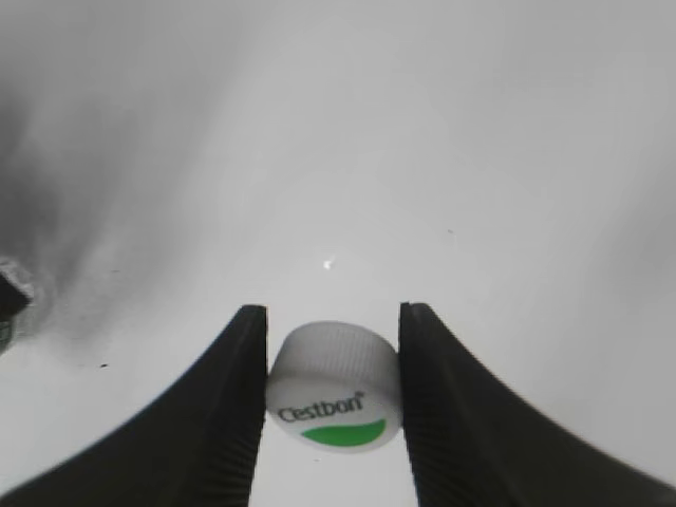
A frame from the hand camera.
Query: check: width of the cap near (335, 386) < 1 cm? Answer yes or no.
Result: No
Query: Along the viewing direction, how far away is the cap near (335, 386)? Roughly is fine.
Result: The cap near (335, 386) has a depth from the camera of 10 cm.
